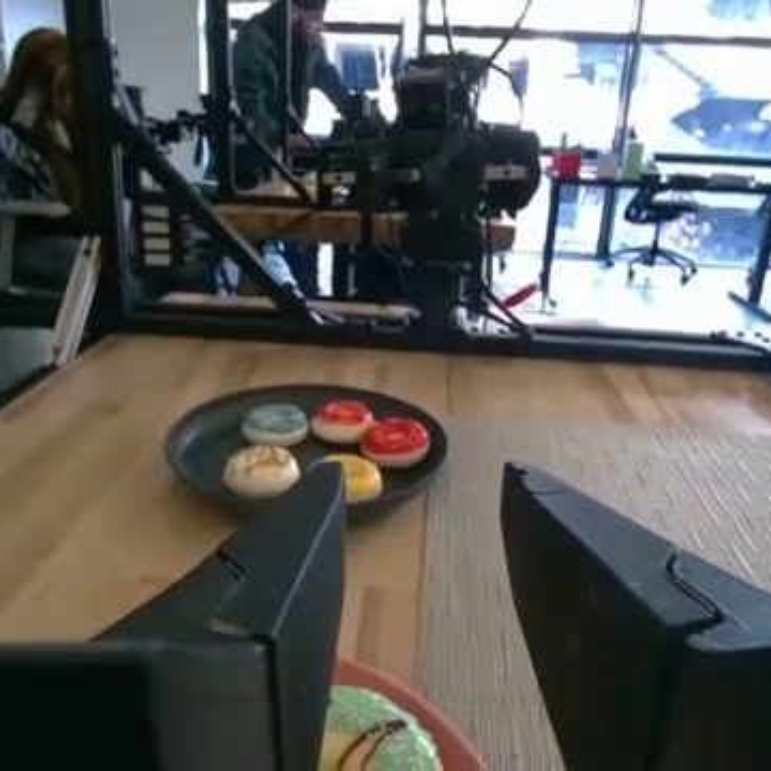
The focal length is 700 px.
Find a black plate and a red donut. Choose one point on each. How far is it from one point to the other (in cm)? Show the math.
Black plate: pixel (206, 437), depth ≈ 51.0 cm
Red donut: pixel (397, 440), depth ≈ 49.9 cm
Difference across the image ≈ 13.8 cm
Depth difference = 51.0 - 49.9 = 1.1 cm
Total distance = sqrt(difference across the image^2 + depth difference^2) = sqrt(13.8^2 + 1.1^2) = 13.8 cm
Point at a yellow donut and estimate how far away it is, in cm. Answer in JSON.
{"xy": [363, 474], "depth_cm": 45.0}
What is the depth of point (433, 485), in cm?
48.8
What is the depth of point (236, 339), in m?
0.77
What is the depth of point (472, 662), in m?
0.33
